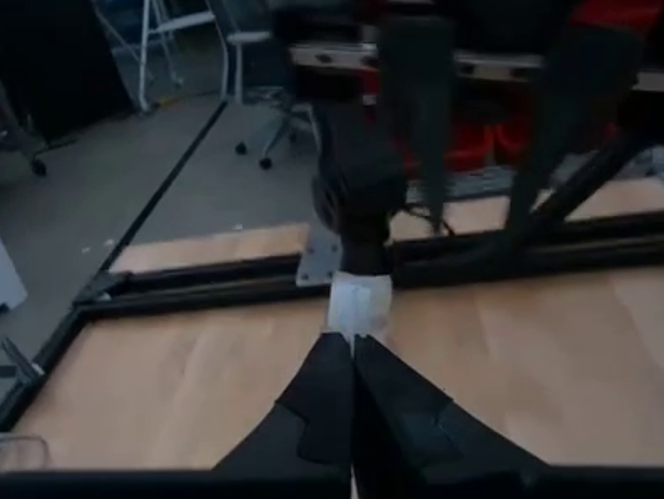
When you look at this picture and think about how far things are from the camera, which would you say is nearer, pixel (166, 134) or pixel (375, 12)?
Answer:
Pixel (375, 12).
When you look at this picture and think about how far things are from the camera, which would you say is nearer, pixel (25, 52) or pixel (337, 240)?
Answer:
Pixel (337, 240).
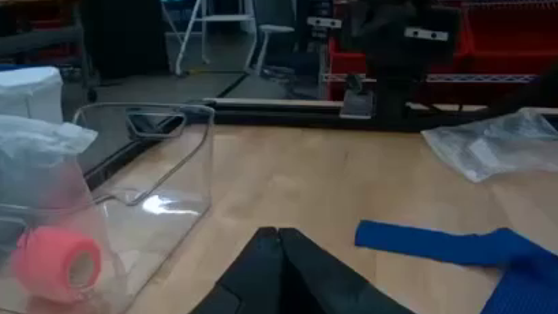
When you look at this picture and think about how far things are from the camera, which would you say is nearer, pixel (500, 138) or pixel (10, 45)?
Answer:
Pixel (500, 138).
When you look at this picture and think about how far things are from the camera, which would you say is nearer, pixel (508, 33) or pixel (471, 190)?
Answer:
Pixel (471, 190).
